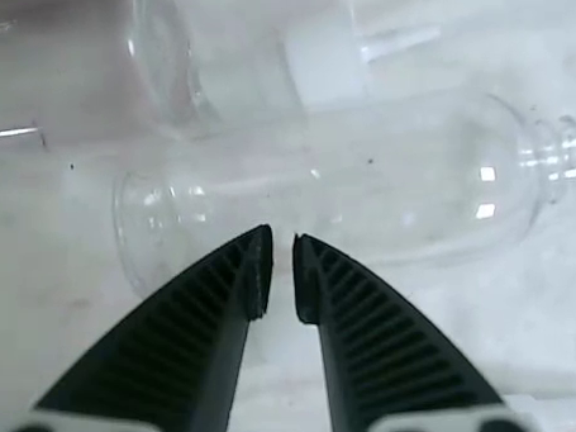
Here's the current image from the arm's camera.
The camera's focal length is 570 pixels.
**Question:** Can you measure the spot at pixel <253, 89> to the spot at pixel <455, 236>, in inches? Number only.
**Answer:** 2.7

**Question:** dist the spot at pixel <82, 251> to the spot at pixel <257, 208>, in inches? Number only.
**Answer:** 2.1

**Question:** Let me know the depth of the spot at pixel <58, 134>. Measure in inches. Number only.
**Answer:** 6.0

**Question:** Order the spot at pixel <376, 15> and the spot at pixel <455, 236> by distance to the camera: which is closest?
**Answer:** spot at pixel <376, 15>

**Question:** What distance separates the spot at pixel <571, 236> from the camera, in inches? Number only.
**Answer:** 6.2

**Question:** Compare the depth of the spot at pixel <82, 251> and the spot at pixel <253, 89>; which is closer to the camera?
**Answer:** spot at pixel <253, 89>

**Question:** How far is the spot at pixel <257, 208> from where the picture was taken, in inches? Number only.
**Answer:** 6.3

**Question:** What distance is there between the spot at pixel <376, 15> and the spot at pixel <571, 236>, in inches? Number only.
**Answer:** 3.3

